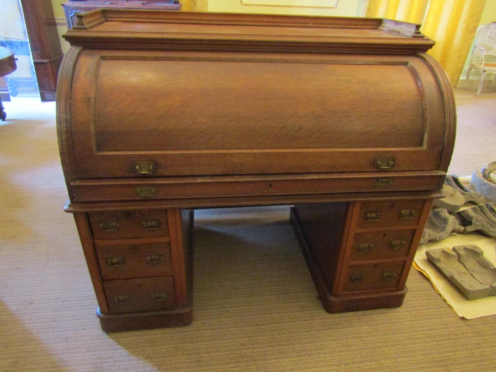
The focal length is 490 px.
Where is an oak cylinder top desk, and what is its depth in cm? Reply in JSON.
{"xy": [247, 148], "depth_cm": 167.8}
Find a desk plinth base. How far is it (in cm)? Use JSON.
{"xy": [343, 299], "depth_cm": 207.4}
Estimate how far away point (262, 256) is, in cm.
243.7
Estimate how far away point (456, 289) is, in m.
2.229
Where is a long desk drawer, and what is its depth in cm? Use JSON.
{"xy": [250, 186], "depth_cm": 171.8}
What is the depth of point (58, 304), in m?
2.117
